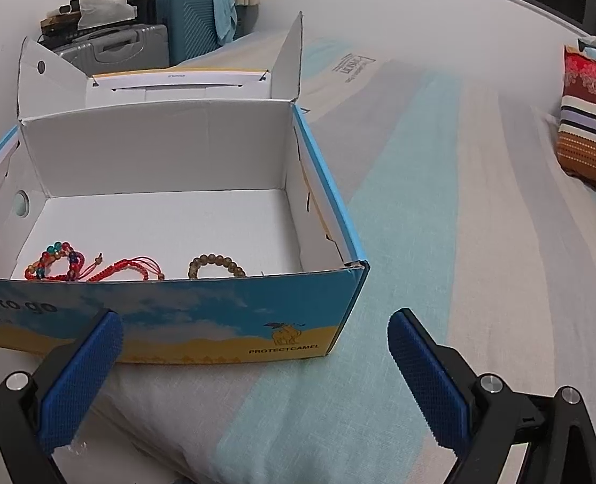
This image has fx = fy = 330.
(1) By what amount is point <318, 57> deeper than the bed at <464, 302>?
Options: 0.349 m | 0.691 m
Solution: 0.691 m
(2) how far away is the teal suitcase at <192, 18> from the camera in this shot
Options: 1.871 m | 0.931 m
Solution: 0.931 m
(3) Measured from the camera, is point <109, 266> farther than the open cardboard box at <154, 323>?
Options: No | Yes
Solution: Yes
(4) Looking at this photo, what's the depth of point <12, 212>?
Options: 0.266 m | 0.138 m
Solution: 0.266 m
(5) How much depth separates point <530, 155> from point <432, 90>?
Options: 0.332 m | 0.148 m | 0.222 m | 0.497 m
Solution: 0.222 m
